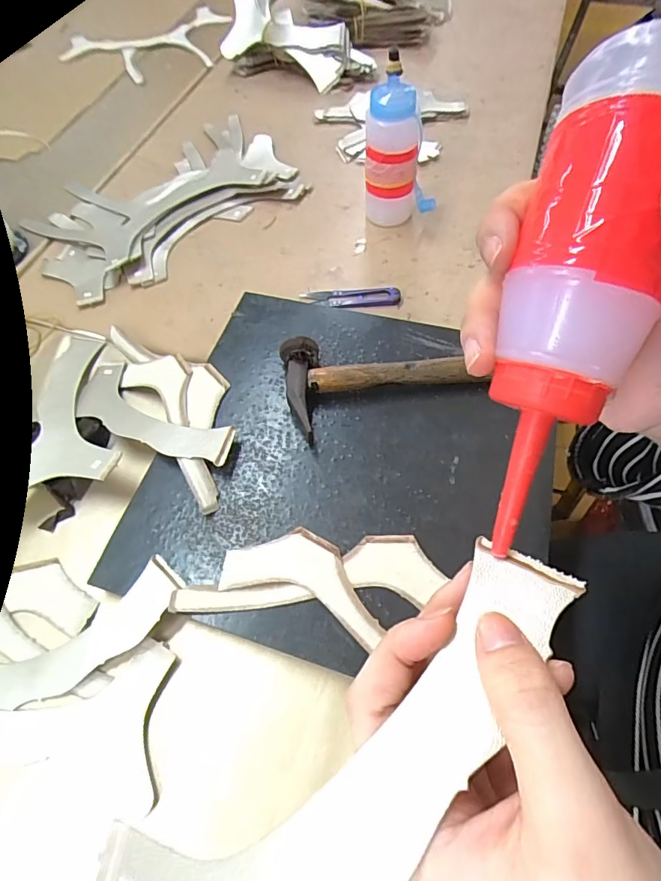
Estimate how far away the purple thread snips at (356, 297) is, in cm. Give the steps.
Opposite edges: (302, 299), (401, 293)
Real span ~ 10.2 cm
Span in the image = sqrt((401 - 302)**2 + (299 - 293)**2) = 99 px
Focal length ~ 480 px
Distance = focal length * real span / span in the image = 480 * 10.2 / 99 = 49.5 cm
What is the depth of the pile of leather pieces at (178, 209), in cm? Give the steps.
Opposite edges: (43, 276), (288, 166)
Real span ~ 33.7 cm
Span in the image = sqrt((288 - 43)**2 + (276 - 166)**2) = 269 px
Distance = focal length * real span / span in the image = 480 * 33.7 / 269 = 60.1 cm
